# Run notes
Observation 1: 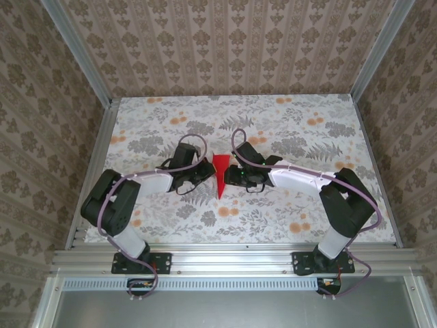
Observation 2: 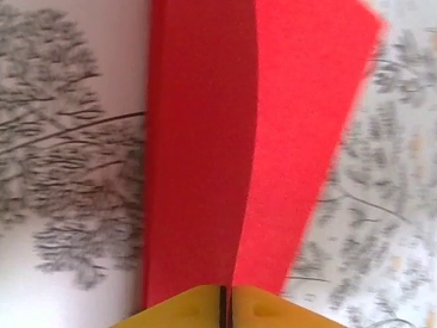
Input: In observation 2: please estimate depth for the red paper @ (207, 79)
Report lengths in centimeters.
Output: The depth is 9.8 cm.
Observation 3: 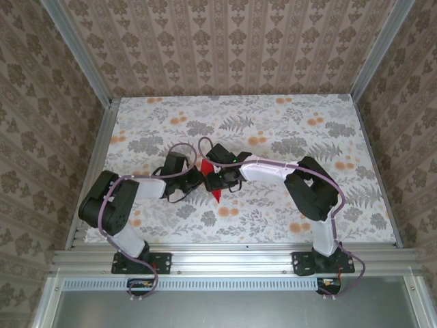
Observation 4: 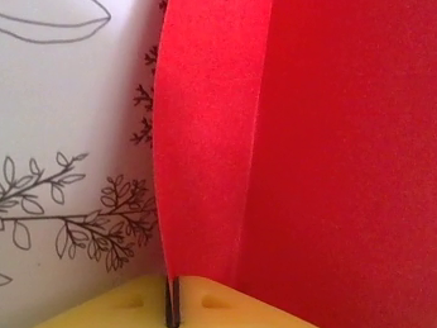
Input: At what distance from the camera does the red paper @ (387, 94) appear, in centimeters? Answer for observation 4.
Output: Close to 9.5 cm.
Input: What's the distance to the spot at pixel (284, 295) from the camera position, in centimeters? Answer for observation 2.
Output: It's 18.8 cm away.
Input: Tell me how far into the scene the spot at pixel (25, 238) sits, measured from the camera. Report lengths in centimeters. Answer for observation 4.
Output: 7.6 cm or so.
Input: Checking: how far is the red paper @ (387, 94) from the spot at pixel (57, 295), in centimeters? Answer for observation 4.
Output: About 6.9 cm, straight-line.
